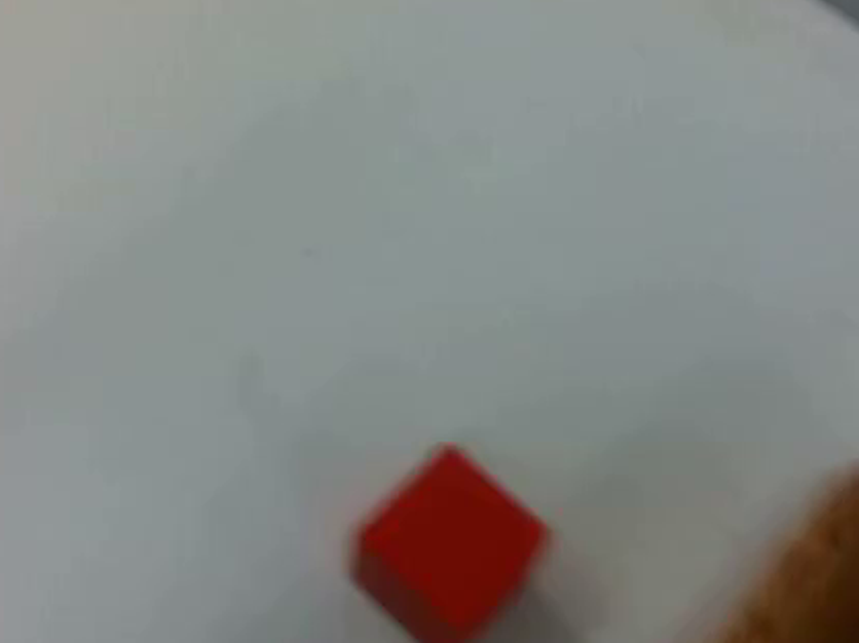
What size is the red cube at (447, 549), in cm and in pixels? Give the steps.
True span: about 6.0 cm
Opposite edges: (388, 612), (503, 491)
Span in pixels = sqrt((503 - 388)^2 + (612 - 491)^2) = 167 px
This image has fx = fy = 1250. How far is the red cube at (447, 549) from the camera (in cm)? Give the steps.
Depth = focal length * true span / span in pixels = 1250 * 6.0 / 167 = 44.9 cm
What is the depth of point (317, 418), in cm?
48.4
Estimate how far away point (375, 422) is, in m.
0.49
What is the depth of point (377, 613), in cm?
45.2
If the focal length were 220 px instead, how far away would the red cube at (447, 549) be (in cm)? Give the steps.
Depth = focal length * true span / span in pixels = 220 * 6.0 / 167 = 7.9 cm
